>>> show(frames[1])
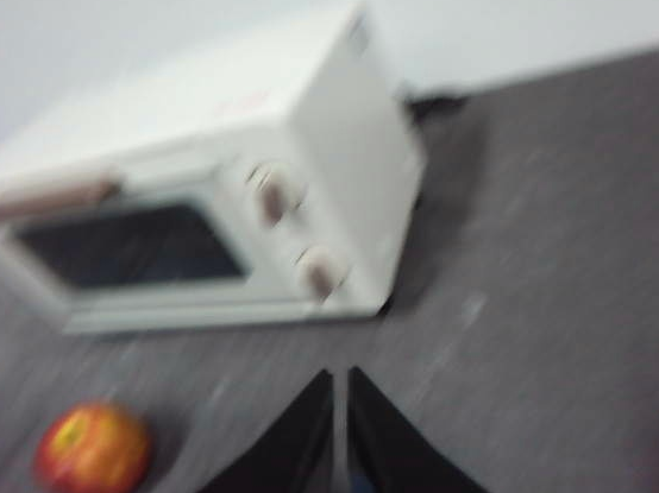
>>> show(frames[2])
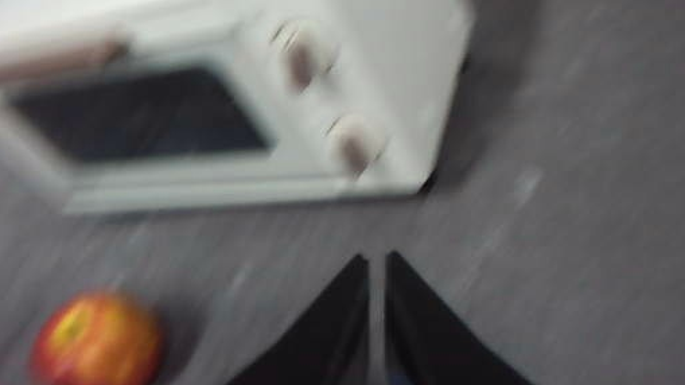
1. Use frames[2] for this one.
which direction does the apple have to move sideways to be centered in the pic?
right
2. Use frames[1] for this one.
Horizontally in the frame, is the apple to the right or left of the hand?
left
